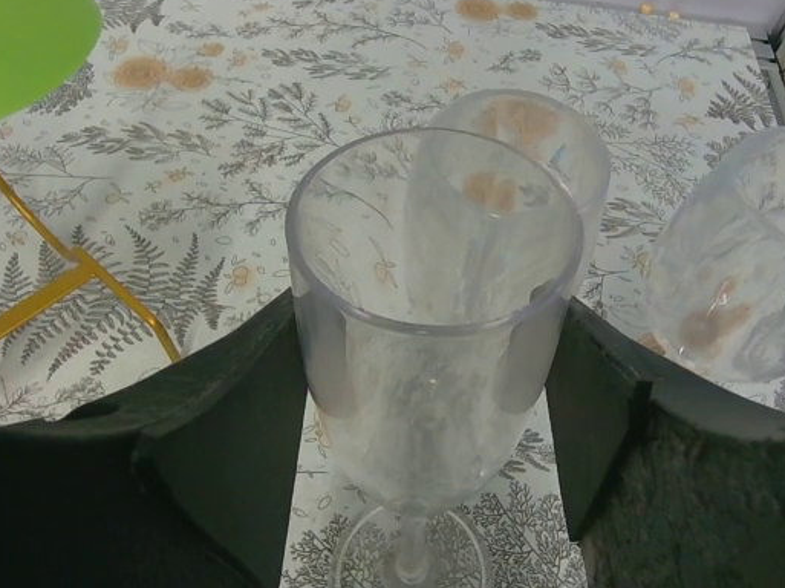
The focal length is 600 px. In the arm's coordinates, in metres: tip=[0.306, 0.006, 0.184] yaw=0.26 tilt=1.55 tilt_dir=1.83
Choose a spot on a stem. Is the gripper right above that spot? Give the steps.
Stem: pixel (413, 555)
Going straight down, the gripper lands at: (409, 499)
Gap right in the image ~ 0.003 m
Gap up in the image ~ -0.026 m
Image right, in the arm's axes = (cos(yaw), sin(yaw)) = (cos(0.26), sin(0.26)) = (0.966, 0.257)
Image up, in the arm's axes = (-sin(yaw), cos(yaw)) = (-0.257, 0.966)
Move = gap right * image right + gap up * image up = 0.003 * (0.966, 0.257) + (-0.026) * (-0.257, 0.966) = (0.010, -0.024) m
New position = tip + move = (0.306, 0.006) + (0.010, -0.024) = (0.316, -0.018) m
Distance to move = sqrt(0.010**2 + (-0.024)**2) = 0.026 m
Lined up (within 0.02 m)? 0.026 >= 0.02, so no
